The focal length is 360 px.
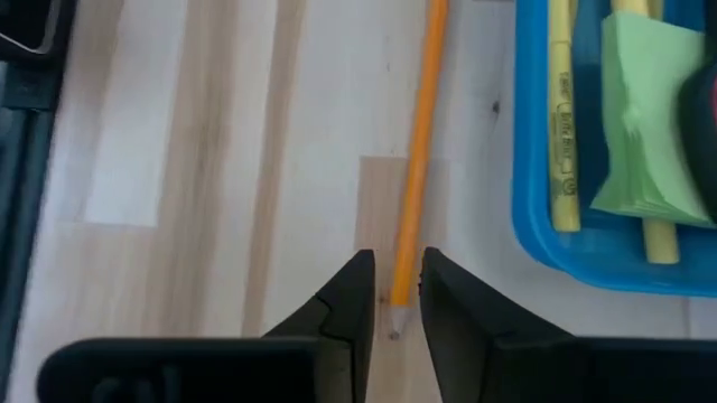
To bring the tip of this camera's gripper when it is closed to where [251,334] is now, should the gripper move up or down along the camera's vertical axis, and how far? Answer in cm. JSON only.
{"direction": "down", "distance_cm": 3.6}

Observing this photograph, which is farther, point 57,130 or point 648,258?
point 57,130

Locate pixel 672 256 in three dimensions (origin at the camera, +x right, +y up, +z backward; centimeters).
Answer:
(11.6, -2.1, -13.4)

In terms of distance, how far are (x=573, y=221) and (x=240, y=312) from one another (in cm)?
13.9

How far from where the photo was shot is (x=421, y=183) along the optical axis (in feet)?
0.492

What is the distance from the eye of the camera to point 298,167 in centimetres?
15.6

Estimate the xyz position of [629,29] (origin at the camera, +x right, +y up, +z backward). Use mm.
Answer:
(97, 63, -131)

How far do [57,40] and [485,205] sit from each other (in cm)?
20.4

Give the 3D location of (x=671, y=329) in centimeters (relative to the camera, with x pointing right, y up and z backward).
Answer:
(12.1, -5.0, -14.0)

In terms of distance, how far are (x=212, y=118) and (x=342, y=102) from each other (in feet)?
0.193

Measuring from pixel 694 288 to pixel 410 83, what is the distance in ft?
0.421

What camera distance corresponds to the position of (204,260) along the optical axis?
0.153 meters

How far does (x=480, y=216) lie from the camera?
0.489 ft

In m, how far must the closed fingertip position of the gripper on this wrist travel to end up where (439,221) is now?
0.047

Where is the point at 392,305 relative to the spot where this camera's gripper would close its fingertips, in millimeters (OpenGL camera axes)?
(1, -23, -37)

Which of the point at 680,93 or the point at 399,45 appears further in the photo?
the point at 399,45

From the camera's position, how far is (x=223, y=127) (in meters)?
0.160

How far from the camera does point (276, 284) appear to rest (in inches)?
5.91

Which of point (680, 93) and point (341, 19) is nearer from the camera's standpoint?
point (680, 93)

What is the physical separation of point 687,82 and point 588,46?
4.1cm

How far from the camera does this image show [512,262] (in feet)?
0.479

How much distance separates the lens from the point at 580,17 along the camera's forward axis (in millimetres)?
156

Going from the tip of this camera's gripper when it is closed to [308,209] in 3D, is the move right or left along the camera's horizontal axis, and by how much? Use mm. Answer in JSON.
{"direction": "left", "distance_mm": 34}

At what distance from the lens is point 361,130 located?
156mm

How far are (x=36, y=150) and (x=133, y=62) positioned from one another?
2.36 inches
